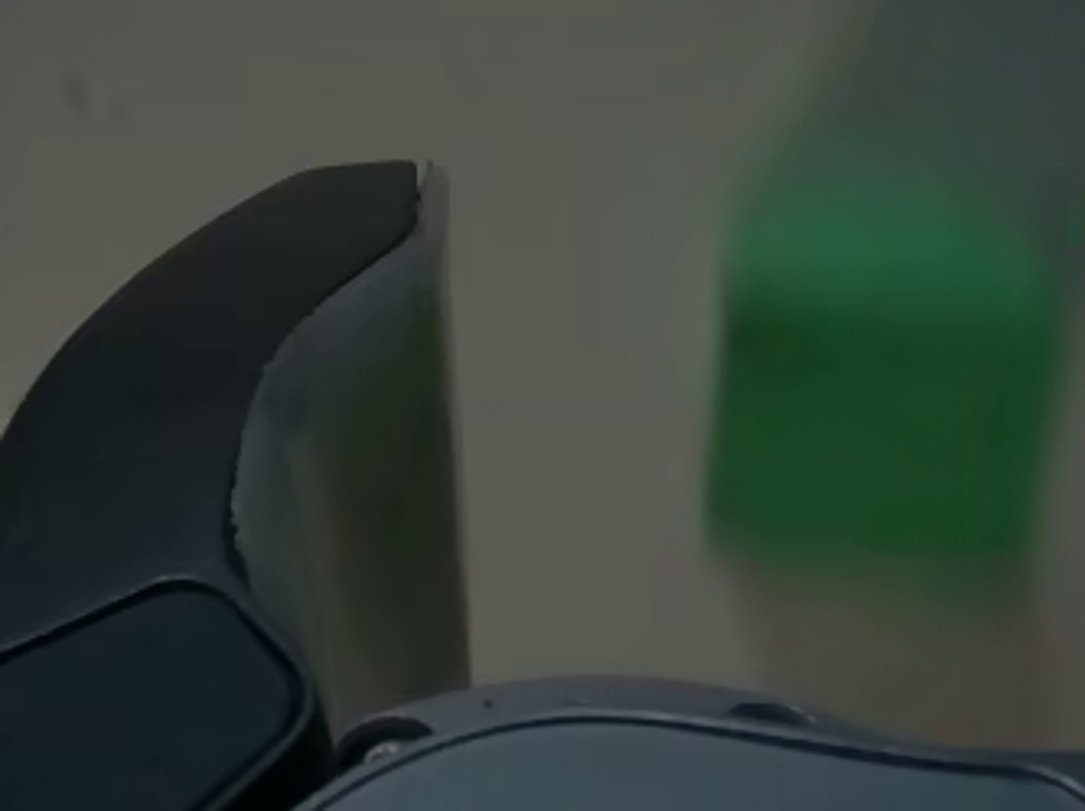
How wide is the green cube where the fingers would close on it? (in centimeters) 5.1 centimeters
